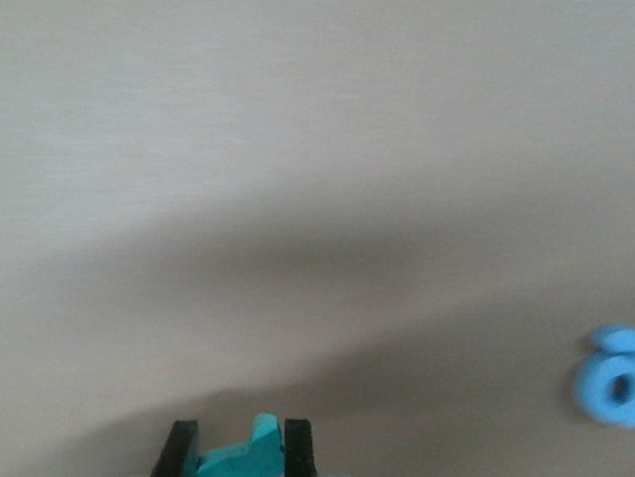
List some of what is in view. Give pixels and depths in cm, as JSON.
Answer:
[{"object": "flat foam teal letter", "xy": [241, 463], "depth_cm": 15.4}]

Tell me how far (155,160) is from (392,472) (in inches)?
5.32

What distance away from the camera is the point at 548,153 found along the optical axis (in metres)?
0.194

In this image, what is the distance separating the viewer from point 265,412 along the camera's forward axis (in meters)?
0.188

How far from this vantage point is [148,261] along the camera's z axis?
0.178 meters

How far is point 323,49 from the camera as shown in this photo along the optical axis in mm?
180

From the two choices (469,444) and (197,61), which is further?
(469,444)

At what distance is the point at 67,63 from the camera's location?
0.556 ft

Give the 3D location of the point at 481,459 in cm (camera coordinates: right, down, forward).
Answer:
(5.8, 7.9, 20.0)

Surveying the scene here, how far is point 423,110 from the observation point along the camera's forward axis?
187 millimetres

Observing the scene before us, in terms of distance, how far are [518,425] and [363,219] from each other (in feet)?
0.305

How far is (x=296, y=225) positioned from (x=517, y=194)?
0.250 feet

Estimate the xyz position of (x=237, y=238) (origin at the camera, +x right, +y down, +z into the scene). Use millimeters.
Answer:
(-27, 0, 182)

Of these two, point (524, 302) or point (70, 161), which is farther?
point (524, 302)

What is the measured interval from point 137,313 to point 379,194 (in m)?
0.090

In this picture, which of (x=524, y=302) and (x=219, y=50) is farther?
(x=524, y=302)

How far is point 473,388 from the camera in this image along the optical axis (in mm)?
197

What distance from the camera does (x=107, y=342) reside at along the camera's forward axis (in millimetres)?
178
